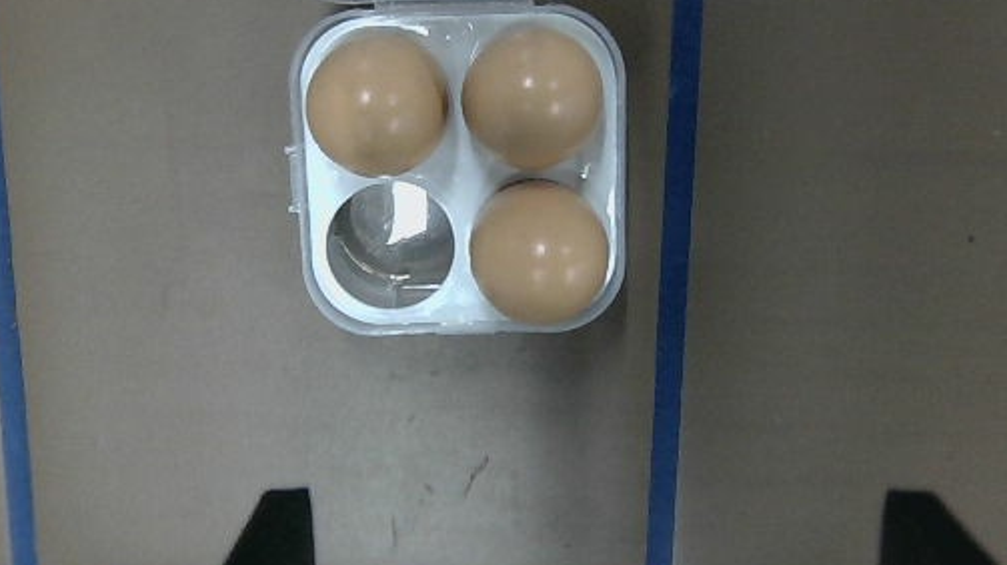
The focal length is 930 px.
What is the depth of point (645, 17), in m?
0.311
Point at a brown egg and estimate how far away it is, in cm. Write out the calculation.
Position in the image: (541, 249)
Edges: (539, 181), (539, 323)
Size in the image = 323 - 181 = 142 px
Real size ~ 4.3 cm
Distance from the camera = focal length * real size / size in the image = 930 * 4.3 / 142 = 28.2 cm
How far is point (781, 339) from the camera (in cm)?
33.2
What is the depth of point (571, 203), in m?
0.277
